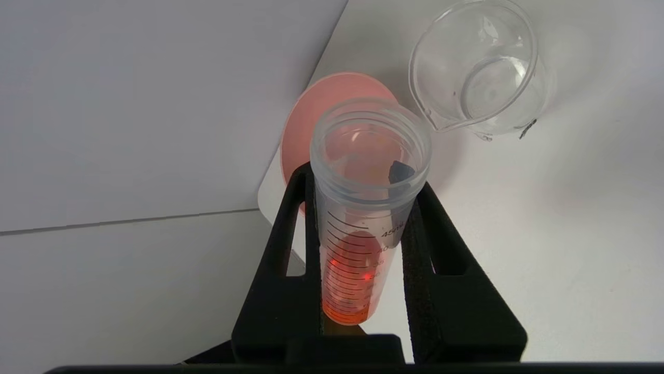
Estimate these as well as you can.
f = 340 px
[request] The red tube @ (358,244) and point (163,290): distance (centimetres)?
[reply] 48.2 cm
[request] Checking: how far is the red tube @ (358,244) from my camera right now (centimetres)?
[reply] 10.9 cm
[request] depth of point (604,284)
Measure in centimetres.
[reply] 26.1 cm
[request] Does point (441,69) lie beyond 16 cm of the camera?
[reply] Yep
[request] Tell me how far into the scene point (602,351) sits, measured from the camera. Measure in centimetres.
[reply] 26.2 cm
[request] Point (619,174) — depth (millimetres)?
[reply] 254 mm
